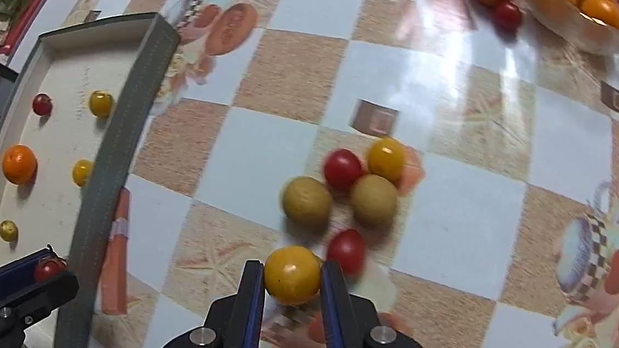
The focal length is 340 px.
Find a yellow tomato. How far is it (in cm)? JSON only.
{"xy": [292, 275], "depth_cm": 11.4}
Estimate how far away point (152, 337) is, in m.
0.196
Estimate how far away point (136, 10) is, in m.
0.291
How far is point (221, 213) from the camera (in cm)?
20.3
